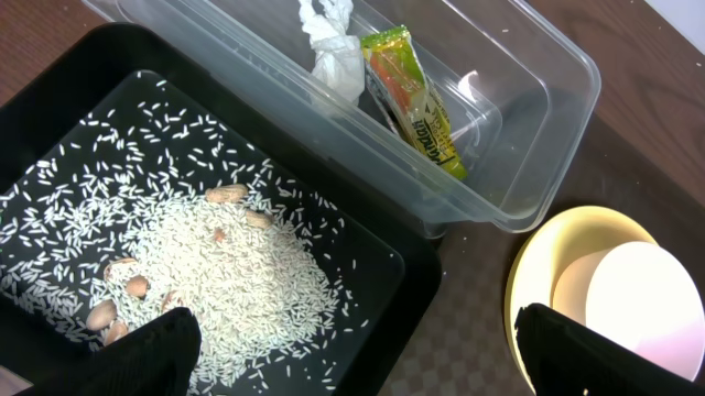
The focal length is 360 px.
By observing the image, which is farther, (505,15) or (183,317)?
(505,15)

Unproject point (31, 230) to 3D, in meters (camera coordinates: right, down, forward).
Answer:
(-0.198, 0.019, 0.217)

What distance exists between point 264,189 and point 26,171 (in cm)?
14.5

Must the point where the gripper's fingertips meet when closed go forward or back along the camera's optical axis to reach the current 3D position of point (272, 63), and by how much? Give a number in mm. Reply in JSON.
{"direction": "forward", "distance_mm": 81}

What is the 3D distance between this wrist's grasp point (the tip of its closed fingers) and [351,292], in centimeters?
17.3

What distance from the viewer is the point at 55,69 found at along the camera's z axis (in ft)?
0.67

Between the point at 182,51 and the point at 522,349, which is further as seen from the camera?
the point at 182,51

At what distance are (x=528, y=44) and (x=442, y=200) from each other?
12.4cm

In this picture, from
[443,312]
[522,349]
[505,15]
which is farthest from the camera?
[443,312]

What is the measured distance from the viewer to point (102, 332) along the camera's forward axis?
21.8cm

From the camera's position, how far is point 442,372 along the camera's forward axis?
0.896 ft

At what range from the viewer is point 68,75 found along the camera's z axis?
21.2 cm

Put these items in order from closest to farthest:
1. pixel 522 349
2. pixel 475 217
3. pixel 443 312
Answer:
pixel 522 349, pixel 475 217, pixel 443 312

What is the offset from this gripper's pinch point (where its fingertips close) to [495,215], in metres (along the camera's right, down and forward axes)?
(0.078, -0.025, 0.100)

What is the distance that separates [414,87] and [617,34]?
0.29 m

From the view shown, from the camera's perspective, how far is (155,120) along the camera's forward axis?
0.25 meters

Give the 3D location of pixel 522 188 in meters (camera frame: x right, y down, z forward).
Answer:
(0.103, -0.006, 0.218)

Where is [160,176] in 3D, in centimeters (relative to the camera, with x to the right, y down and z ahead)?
(-13.1, -1.5, 24.1)

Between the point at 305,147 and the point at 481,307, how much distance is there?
0.617 ft

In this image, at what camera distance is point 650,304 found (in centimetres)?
28.5

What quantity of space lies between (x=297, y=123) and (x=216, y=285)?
0.396 ft

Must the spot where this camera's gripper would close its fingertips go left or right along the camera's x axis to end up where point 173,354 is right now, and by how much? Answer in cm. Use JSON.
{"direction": "left", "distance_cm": 4.3}

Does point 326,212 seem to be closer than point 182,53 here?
No

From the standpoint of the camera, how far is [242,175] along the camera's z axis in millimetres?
256

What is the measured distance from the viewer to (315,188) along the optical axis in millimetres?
268

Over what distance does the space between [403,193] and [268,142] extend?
10.2cm

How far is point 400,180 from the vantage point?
22.8 centimetres
